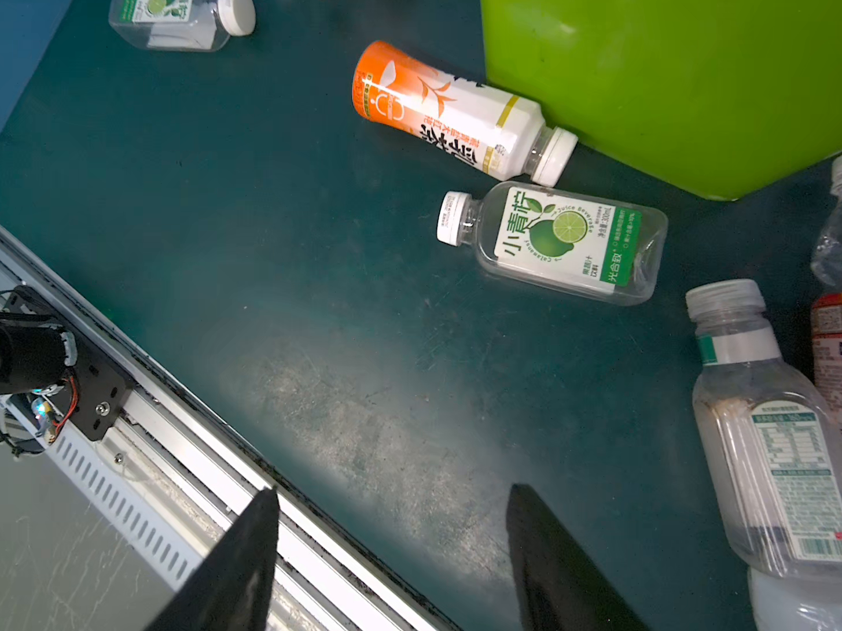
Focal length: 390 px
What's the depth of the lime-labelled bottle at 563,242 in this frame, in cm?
28 cm.
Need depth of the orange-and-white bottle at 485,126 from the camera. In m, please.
0.29 m.
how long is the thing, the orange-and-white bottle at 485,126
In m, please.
0.18 m.
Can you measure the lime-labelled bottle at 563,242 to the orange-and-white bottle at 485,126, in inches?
4 in.
